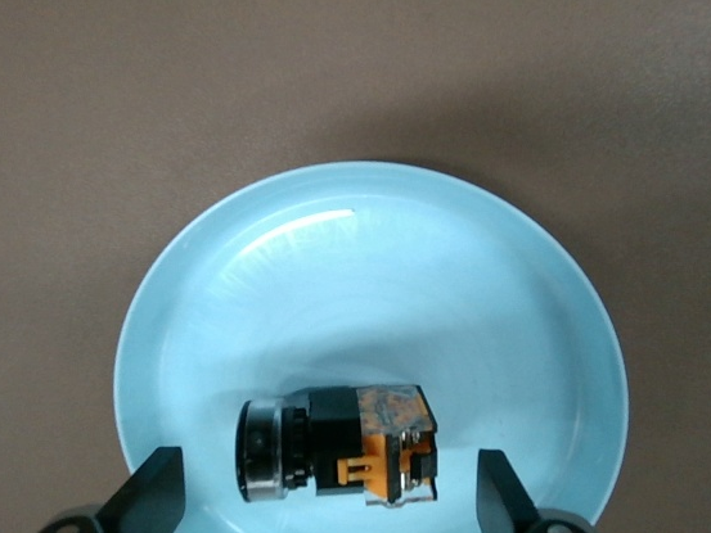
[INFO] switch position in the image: (337,442)
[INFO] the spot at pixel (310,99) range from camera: 18 cm
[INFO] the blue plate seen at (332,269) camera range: 18 cm
